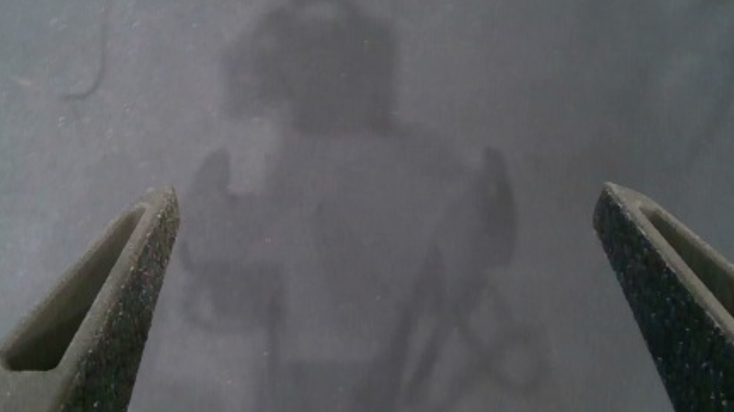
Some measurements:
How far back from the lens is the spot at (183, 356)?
22 centimetres
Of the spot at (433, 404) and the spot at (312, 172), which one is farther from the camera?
the spot at (433, 404)
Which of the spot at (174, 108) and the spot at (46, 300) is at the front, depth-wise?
the spot at (46, 300)
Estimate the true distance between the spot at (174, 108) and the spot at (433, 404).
16 centimetres
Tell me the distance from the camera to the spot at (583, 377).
24 centimetres
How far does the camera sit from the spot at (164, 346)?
22 centimetres
